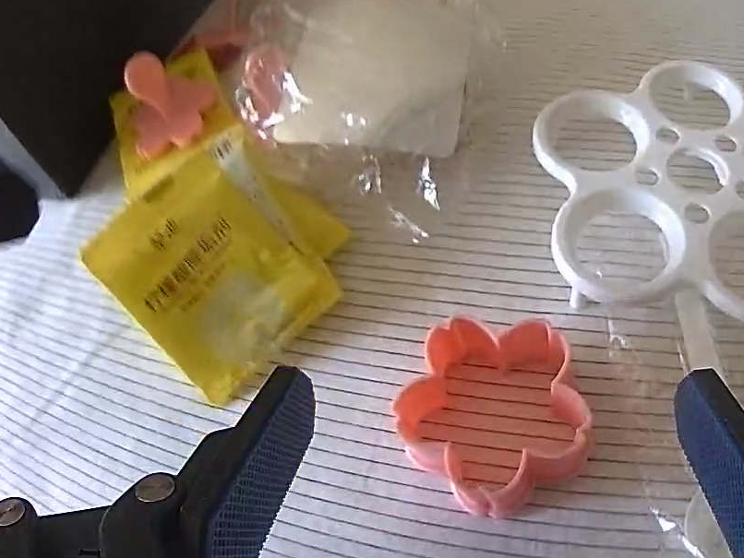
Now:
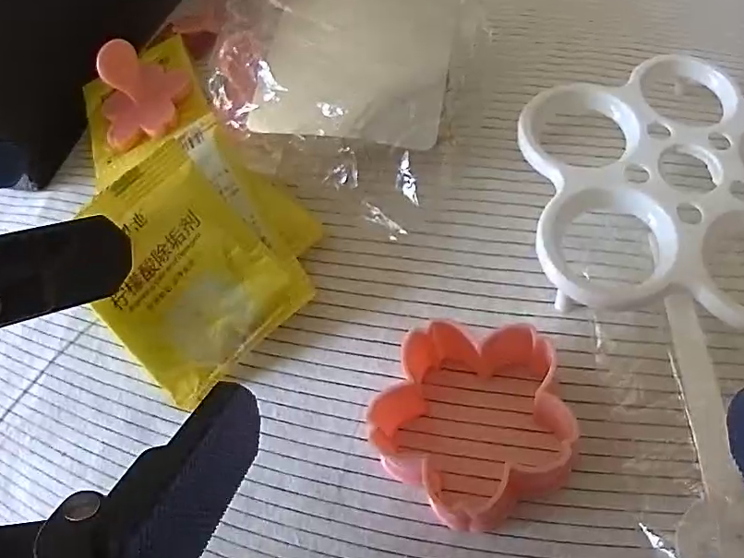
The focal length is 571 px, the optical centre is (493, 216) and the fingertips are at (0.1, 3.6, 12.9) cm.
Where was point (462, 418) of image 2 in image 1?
[482, 409]
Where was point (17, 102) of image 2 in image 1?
[45, 115]
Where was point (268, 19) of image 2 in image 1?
[291, 34]
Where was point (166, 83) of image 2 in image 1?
[192, 95]
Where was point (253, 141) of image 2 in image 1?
[280, 150]
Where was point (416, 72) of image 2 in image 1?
[435, 82]
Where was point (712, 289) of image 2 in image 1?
[718, 285]
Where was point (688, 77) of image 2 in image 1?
[696, 82]
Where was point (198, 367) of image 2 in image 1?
[231, 365]
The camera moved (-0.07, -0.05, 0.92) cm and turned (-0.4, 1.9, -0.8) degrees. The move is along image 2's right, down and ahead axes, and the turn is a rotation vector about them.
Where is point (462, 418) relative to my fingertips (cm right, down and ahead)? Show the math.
Same point in image 1: (482, 409)
Lens distortion: small
With the camera's turn undone = (482, 409) rotated by (0.4, -1.9, 0.8) degrees = (460, 405)
Disparity in y = 405 - 418 = -13 px
Pixels from centre = 405 - 216 = 189 px
Depth = (focal length × move down - pixels from centre × move ahead) / disparity = (571 × (-0.05) - 189 × 0.92) / (-13) = (-28.55 - 173.88) / (-13) = -202.43 / (-13) = 15.6 cm
Right of the camera ≈ -0.9 cm
Down from the camera ≈ 5.8 cm
From the fingertips = (right, down, depth) - fingertips = (-0.9, 5.8, 15.6) - (0.1, 3.6, 12.9) = (-1.0, 2.2, 2.7) cm
Between the fingers? no
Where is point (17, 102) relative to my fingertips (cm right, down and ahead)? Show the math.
Same point in image 1: (45, 115)
Lens distortion: too large to triangulate
Estimated depth ≈ 18.2 cm
Right of the camera ≈ -21.0 cm
Down from the camera ≈ -5.0 cm
From the fingertips = (right, down, depth) - fingertips = (-21.0, -5.0, 18.2) - (0.1, 3.6, 12.9) = (-21.1, -8.6, 5.3) cm
Between the fingers? no
